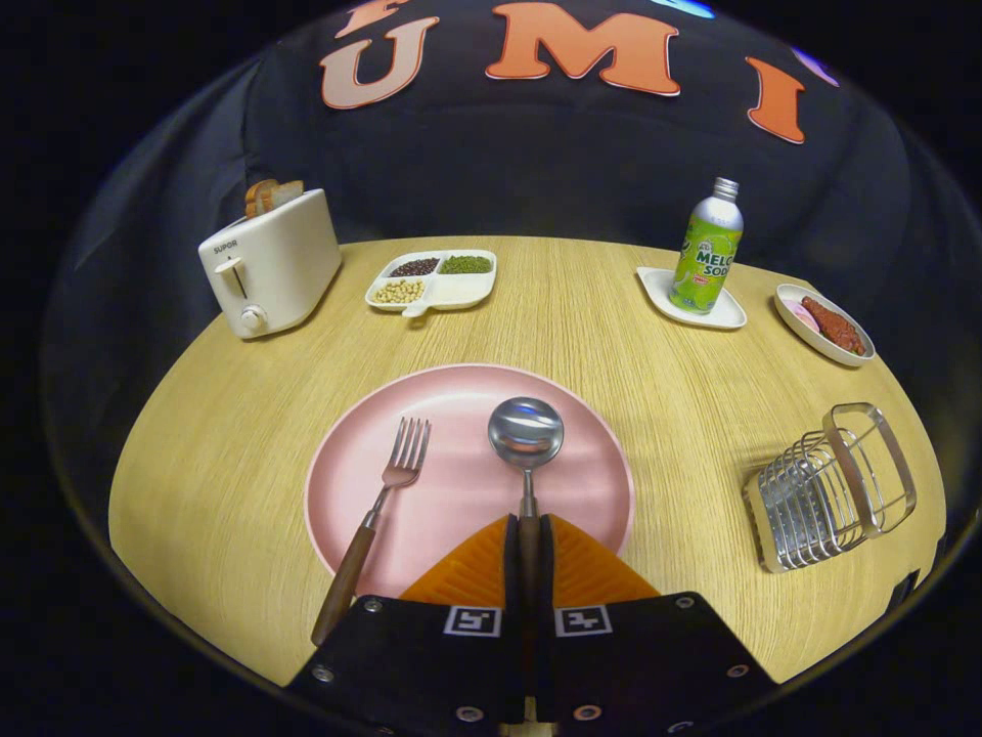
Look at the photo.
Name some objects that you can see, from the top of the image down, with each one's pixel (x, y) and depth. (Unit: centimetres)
1. green soda bottle: [714, 230], 27.9 cm
2. white toaster: [267, 272], 25.8 cm
3. white divided dish: [465, 291], 36.7 cm
4. white divided dish: [785, 295], 40.9 cm
5. white divided dish: [726, 313], 37.7 cm
6. fork with wooden handle: [403, 468], 21.0 cm
7. pink plate: [462, 486], 20.7 cm

